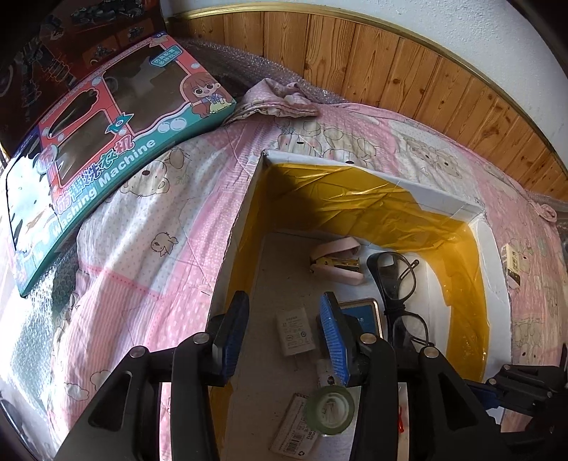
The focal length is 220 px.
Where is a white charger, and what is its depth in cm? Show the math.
Position in the image: (295, 332)
Opposite edges: (278, 335), (310, 326)
Span in the image = sqrt((310 - 278)**2 + (335 - 326)**2) = 33 px
True span ~ 3.0 cm
Distance = focal length * true span / span in the image = 220 * 3.0 / 33 = 20.0 cm
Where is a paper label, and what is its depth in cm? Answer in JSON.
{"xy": [295, 425], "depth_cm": 14.9}
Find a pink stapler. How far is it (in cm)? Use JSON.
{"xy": [337, 260], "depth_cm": 22.5}
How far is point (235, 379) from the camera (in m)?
0.177
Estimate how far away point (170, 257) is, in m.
0.236
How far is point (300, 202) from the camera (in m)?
0.197
